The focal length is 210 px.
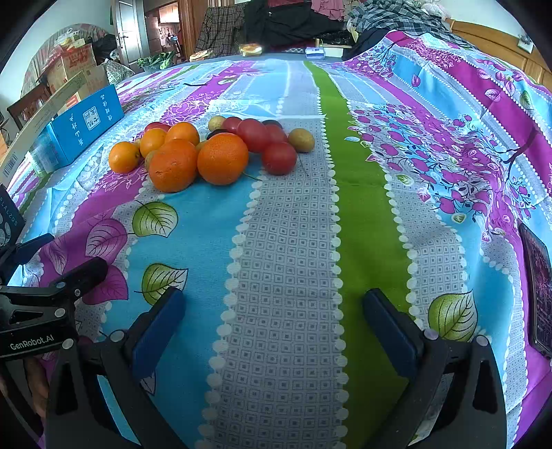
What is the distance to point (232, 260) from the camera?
117 mm

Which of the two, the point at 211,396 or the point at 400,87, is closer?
the point at 211,396

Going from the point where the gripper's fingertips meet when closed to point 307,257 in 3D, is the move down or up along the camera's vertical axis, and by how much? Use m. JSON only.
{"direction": "up", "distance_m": 0.021}

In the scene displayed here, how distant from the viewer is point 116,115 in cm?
28.6

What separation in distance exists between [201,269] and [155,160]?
9.7 cm

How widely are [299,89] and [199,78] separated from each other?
0.975ft

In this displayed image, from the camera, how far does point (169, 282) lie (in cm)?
10.9

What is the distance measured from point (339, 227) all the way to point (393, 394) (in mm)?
103

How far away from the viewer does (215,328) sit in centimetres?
9.2

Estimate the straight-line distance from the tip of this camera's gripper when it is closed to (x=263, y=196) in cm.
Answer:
6.4

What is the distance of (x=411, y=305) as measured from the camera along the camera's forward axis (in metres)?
0.095

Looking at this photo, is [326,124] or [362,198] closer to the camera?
[362,198]

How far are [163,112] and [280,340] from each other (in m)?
0.365

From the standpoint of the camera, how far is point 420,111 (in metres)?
0.304

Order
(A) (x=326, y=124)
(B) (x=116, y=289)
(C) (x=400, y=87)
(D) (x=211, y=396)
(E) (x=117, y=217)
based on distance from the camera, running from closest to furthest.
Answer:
(D) (x=211, y=396) < (B) (x=116, y=289) < (E) (x=117, y=217) < (A) (x=326, y=124) < (C) (x=400, y=87)

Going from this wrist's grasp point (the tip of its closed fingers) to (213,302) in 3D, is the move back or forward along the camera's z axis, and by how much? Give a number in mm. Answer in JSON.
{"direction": "back", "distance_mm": 28}

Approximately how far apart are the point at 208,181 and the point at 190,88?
37.8 centimetres

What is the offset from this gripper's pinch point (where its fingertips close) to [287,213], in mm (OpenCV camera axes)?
(7, -47, 9)

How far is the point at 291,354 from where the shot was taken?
0.276 feet

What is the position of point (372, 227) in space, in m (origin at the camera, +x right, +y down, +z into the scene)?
(0.063, -0.001, 0.128)

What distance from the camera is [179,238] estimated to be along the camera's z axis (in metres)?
0.127

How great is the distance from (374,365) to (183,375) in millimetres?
91

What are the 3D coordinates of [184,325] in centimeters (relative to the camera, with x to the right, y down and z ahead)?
(-4.7, 4.9, 9.4)

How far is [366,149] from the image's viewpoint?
0.625 feet

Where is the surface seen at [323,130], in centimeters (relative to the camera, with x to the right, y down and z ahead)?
(5.5, -11.3, 21.8)

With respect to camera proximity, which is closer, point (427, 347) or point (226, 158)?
point (427, 347)

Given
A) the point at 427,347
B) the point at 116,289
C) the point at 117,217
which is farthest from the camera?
the point at 117,217
